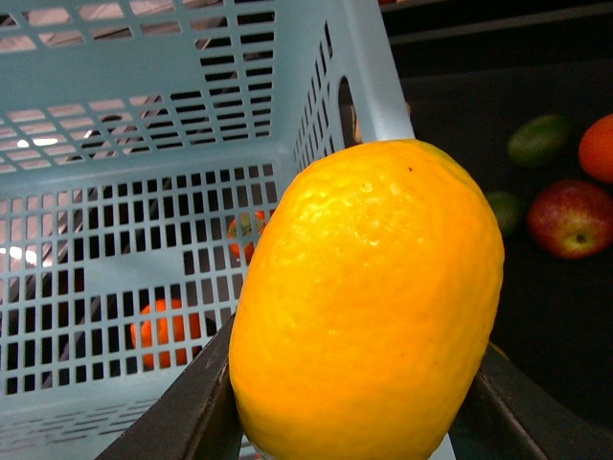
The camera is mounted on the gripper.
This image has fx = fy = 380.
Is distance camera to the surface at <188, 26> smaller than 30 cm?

Yes.

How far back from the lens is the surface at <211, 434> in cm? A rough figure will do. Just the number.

7

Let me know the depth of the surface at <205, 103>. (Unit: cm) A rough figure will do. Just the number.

29

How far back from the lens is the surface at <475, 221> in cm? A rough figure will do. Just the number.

7

